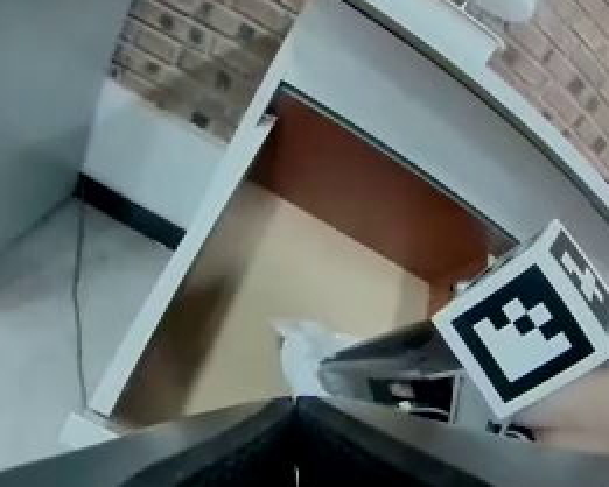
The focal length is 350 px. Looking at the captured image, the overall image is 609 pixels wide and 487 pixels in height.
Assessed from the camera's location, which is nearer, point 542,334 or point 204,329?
point 542,334

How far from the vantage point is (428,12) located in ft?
0.92

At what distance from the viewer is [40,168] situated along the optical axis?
653 mm

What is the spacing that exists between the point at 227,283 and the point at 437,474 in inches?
11.34

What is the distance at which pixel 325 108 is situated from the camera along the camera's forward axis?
29.2 cm

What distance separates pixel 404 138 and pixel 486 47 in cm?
12.8

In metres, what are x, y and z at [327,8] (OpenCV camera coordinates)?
(0.020, -0.182, 0.240)

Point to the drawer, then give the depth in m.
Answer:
(234,294), 0.327 m

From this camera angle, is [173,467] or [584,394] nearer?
[173,467]

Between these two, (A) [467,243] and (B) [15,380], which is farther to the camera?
(B) [15,380]

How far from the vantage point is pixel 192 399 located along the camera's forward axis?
0.27 meters

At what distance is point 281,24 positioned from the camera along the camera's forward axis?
0.70m

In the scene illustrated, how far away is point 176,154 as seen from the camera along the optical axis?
0.87 meters

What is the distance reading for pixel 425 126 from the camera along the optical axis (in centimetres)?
28.6

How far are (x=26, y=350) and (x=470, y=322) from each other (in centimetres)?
75.6

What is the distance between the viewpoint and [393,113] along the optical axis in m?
0.28

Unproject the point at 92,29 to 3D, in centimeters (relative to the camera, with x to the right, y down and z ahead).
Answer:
(-41.1, -42.0, 55.1)

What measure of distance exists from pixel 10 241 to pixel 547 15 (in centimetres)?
134.5

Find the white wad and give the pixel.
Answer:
(302, 341)
